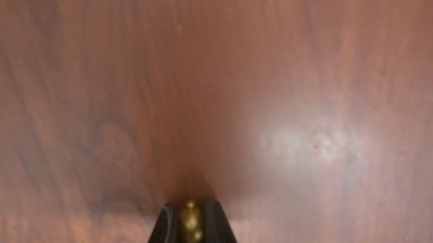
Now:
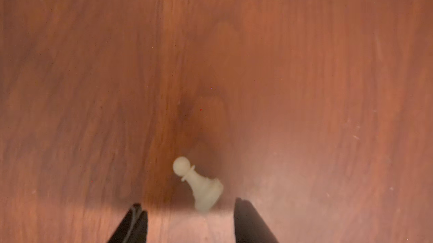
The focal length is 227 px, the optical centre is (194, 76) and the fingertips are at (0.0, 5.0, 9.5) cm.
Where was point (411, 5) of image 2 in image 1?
[340, 53]
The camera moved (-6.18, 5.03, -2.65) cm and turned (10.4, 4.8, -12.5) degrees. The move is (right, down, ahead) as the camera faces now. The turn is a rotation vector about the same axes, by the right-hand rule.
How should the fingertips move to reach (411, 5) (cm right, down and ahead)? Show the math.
In image 1: (340, 53)
Lens distortion: small
Without the rotation = (340, 53) rotated by (-10.4, -4.8, 12.5) degrees = (313, 123)
Shift in y = 123 - 5 = 118 px
Pixels from centre = 123 - 76 = 47 px
Depth = (focal length × move down - pixels from centre × move ahead) / shift = (227 × 5.03 - 47 × (-2.65)) / 118 = (1141.81 - (-124.55)) / 118 = 1266.36 / 118 = 10.7 cm
Right of the camera ≈ 10.3 cm
Down from the camera ≈ -3.2 cm
Offset = (right, down, depth) - fingertips = (10.3, -3.2, 10.7) - (0.0, 5.0, 9.5) = (10.3, -8.2, 1.2) cm
Between the fingers? no
